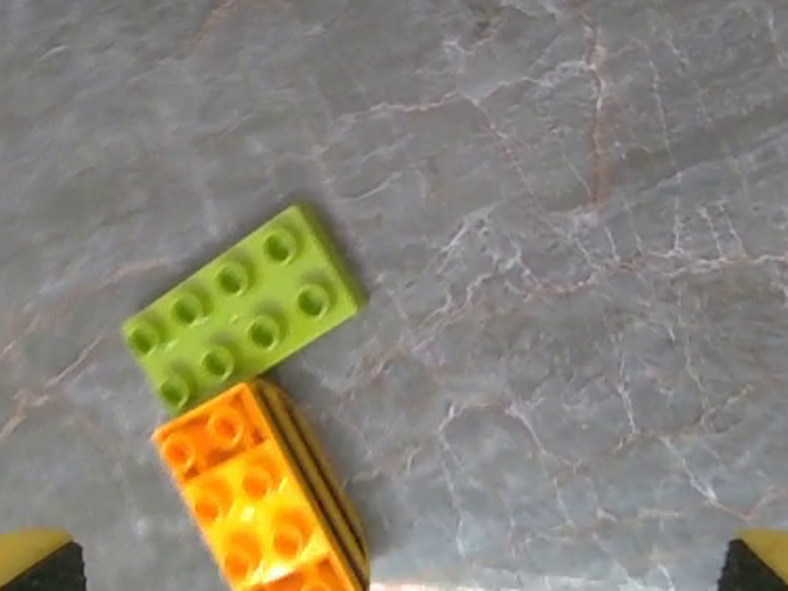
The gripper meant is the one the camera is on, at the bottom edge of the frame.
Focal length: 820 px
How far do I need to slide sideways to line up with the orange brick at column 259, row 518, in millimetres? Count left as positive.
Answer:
35
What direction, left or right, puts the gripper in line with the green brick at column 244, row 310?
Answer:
left
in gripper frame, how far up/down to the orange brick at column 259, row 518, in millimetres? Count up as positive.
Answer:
-78
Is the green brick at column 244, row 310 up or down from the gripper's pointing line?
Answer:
down
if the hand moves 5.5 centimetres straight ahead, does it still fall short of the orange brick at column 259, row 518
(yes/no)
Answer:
yes
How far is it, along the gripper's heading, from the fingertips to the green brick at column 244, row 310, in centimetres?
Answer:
11.8
